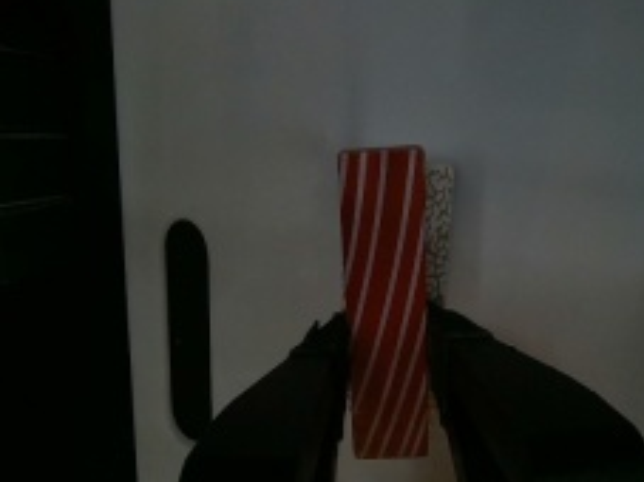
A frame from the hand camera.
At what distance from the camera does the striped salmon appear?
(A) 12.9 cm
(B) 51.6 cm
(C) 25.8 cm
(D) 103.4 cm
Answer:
A
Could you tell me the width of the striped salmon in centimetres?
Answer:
2.4 cm
